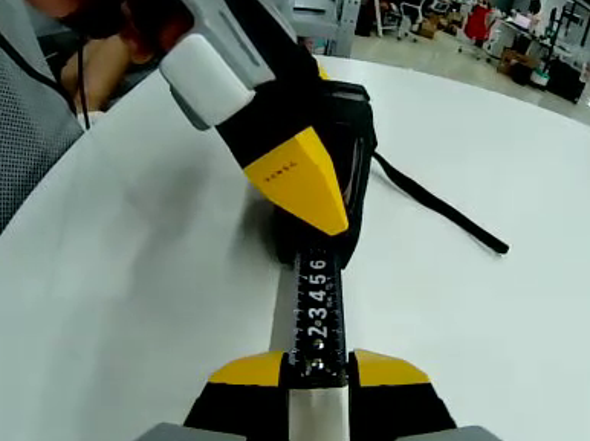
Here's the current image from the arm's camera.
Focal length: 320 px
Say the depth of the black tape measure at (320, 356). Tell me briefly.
Looks like 0.114 metres.
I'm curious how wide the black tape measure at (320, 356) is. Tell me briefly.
0.020 metres or so.
